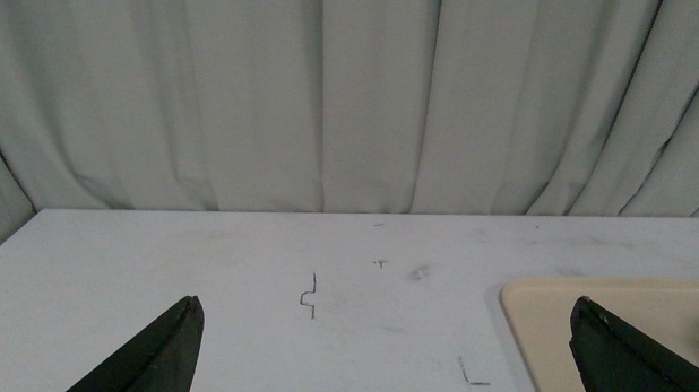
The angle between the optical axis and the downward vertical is 60°.
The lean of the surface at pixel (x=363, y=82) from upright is 5°.
